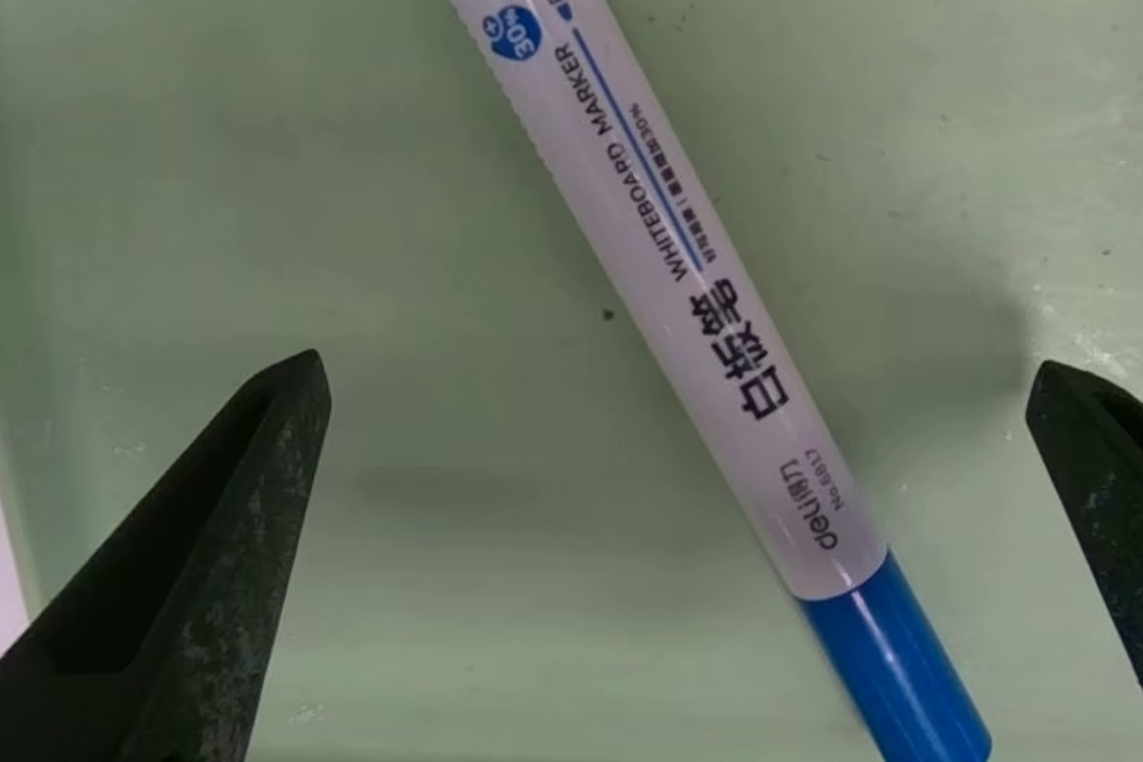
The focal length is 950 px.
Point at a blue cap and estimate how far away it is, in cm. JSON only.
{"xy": [887, 654], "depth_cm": 13.4}
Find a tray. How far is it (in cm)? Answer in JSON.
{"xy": [1108, 123], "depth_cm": 12.3}
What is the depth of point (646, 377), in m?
0.14
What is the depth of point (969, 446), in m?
0.14
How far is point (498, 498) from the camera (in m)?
0.15
